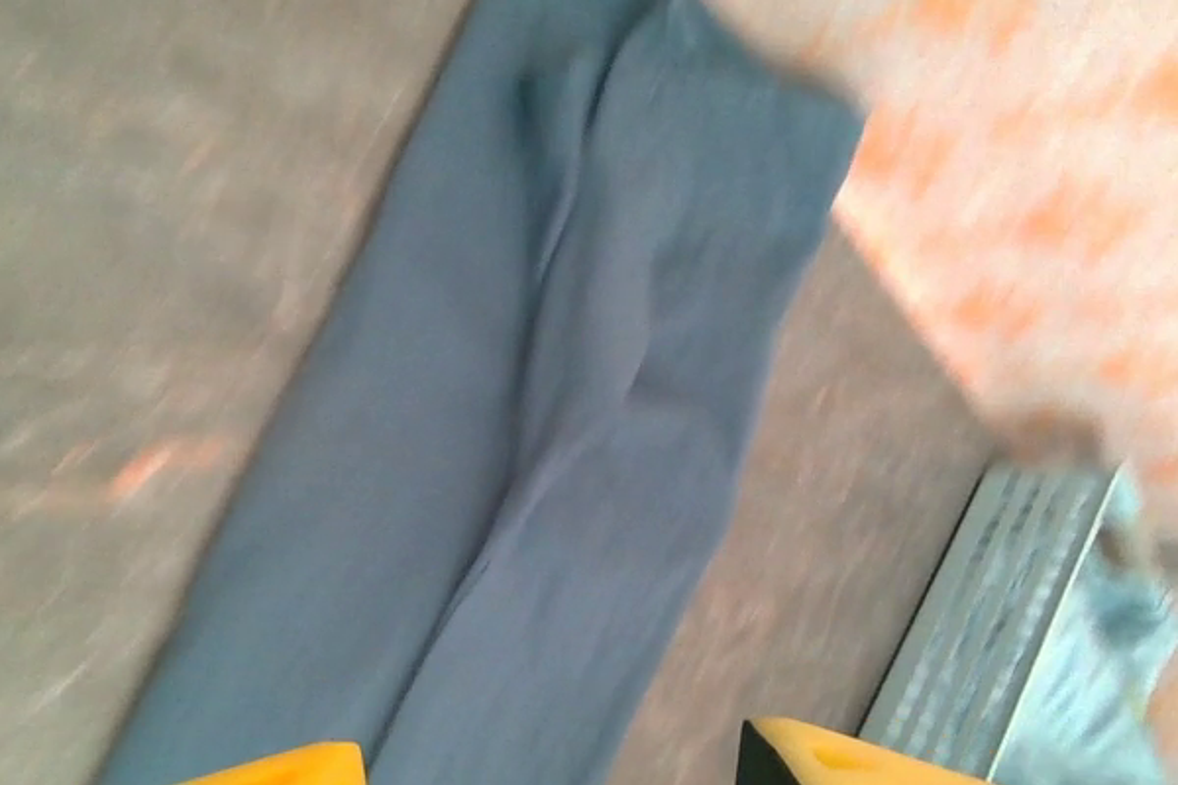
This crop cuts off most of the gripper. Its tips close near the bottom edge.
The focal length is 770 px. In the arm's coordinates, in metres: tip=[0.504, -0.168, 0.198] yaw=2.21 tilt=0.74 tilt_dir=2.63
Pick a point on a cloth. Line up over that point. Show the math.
Cloth: at (464, 544)
Where the gripper would land: (172, 518)
Gap right in the image ≈ 0.102 m
Gap up in the image ≈ -0.027 m
Image right, in the arm's axes = (cos(yaw), sin(yaw)) = (cos(2.21), sin(2.21)) = (-0.597, 0.803)
Image up, in the arm's axes = (-sin(yaw), cos(yaw)) = (-0.803, -0.597)
Move = gap right * image right + gap up * image up = 0.102 * (-0.597, 0.803) + (-0.027) * (-0.803, -0.597) = (-0.039, 0.098) m
Goal = tip + move = (0.504, -0.168) + (-0.039, 0.098) = (0.465, -0.070) m
Length of the move = sqrt((-0.039)^2 + 0.098^2) = 0.105 m
Already lined up (within 0.02 m)? 0.105 >= 0.02, so no
